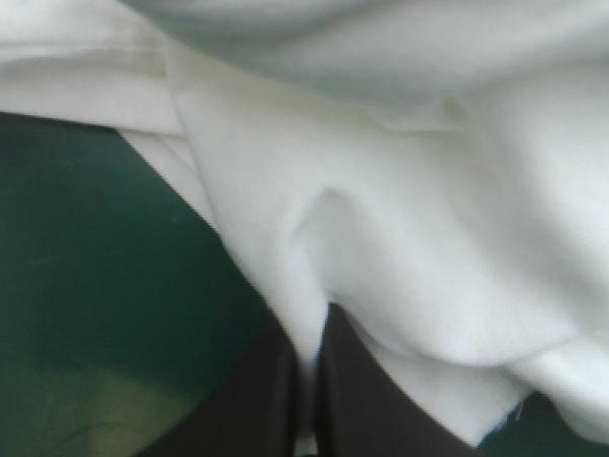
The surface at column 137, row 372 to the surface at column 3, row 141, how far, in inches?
Estimated: 2.4 inches.

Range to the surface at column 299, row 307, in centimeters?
Depth: 10.5 centimeters.

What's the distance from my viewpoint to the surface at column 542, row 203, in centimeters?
Roughly 9.5 centimeters.

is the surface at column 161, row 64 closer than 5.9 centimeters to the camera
no

